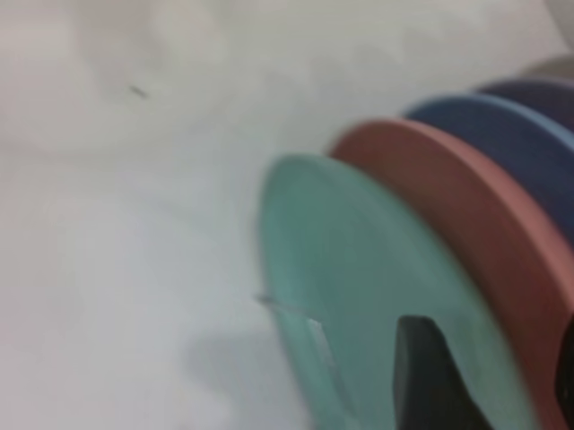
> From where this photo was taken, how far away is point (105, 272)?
33.4 centimetres.
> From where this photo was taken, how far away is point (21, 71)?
34.3 centimetres.
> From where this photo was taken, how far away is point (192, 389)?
33.2 centimetres.
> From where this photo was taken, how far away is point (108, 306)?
33.1 centimetres.
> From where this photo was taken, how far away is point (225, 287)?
34.8 centimetres.
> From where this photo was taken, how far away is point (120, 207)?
34.2 centimetres.
